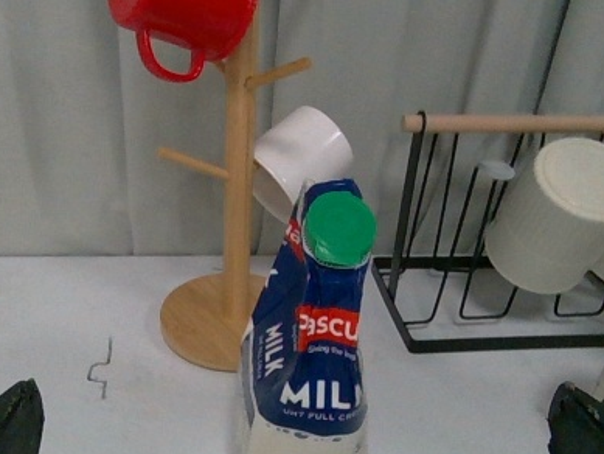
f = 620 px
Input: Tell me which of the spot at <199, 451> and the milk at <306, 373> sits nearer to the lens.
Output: The milk at <306, 373>.
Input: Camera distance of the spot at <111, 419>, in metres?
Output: 0.421 metres.
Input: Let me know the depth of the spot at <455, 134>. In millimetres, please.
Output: 546 millimetres.
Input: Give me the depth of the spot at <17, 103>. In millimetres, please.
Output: 487 millimetres.
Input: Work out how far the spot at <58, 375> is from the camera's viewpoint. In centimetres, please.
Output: 45.3 centimetres.
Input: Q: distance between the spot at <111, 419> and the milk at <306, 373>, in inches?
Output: 8.5 inches.
